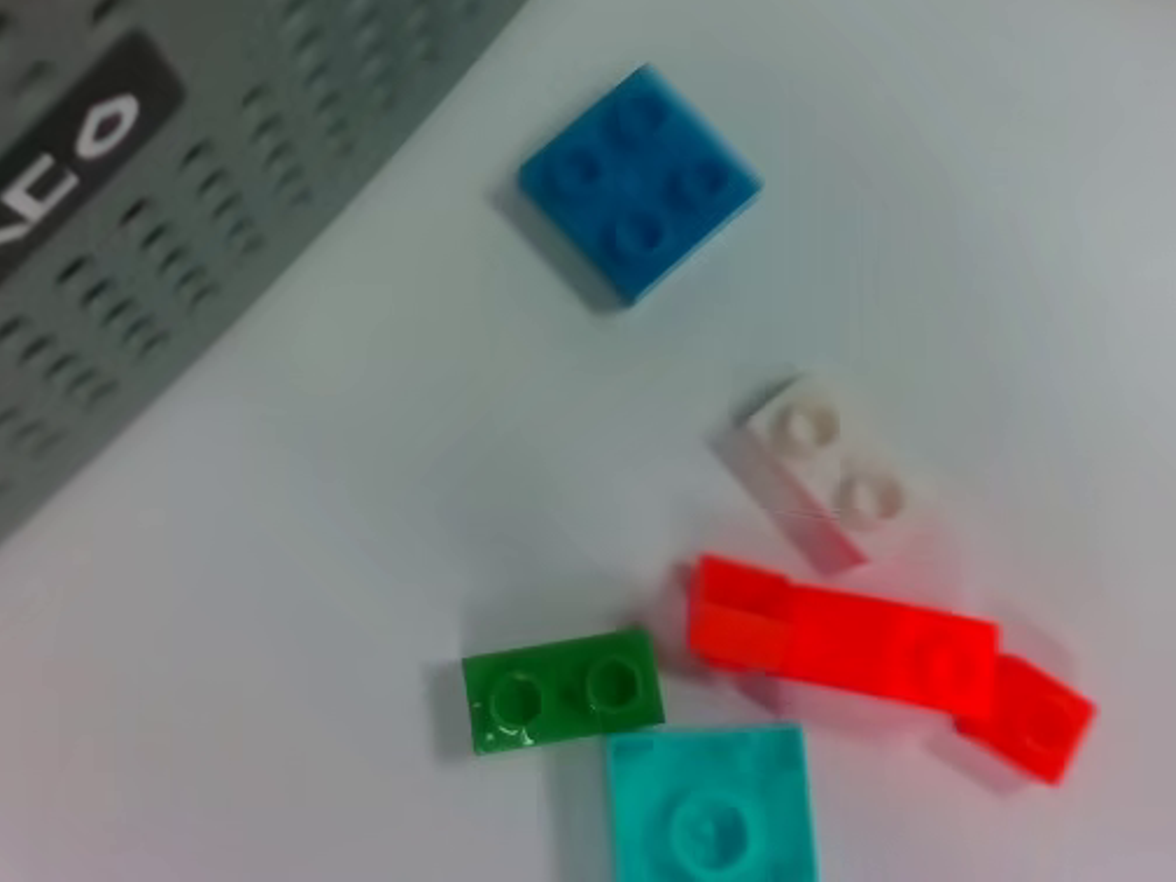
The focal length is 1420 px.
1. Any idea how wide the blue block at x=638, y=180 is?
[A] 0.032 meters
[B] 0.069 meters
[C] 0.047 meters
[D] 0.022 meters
A
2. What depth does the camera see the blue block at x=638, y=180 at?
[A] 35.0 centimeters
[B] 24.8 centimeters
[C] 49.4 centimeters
B
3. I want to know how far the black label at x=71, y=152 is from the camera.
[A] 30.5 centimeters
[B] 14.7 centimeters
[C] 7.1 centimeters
B
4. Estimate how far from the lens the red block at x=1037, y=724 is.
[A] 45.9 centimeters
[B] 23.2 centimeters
B
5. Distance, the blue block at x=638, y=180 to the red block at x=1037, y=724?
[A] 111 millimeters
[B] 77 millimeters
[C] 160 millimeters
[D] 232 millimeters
A
